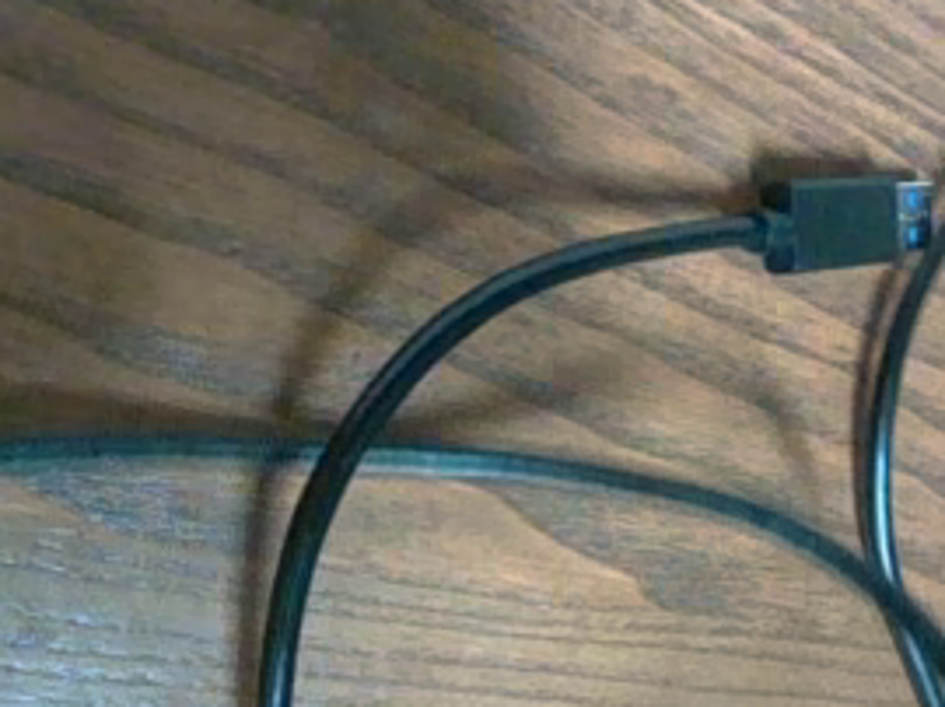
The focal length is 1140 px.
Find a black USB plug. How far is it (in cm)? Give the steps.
Location: (845, 222)
Edges: (844, 181), (848, 265)
Span in pixels = sqrt((848 - 844)^2 + (265 - 181)^2) = 84 px
True span: about 1.4 cm
Depth = focal length * true span / span in pixels = 1140 * 1.4 / 84 = 19.0 cm
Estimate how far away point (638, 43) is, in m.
0.17
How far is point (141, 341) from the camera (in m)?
0.14
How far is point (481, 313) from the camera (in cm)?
16.4
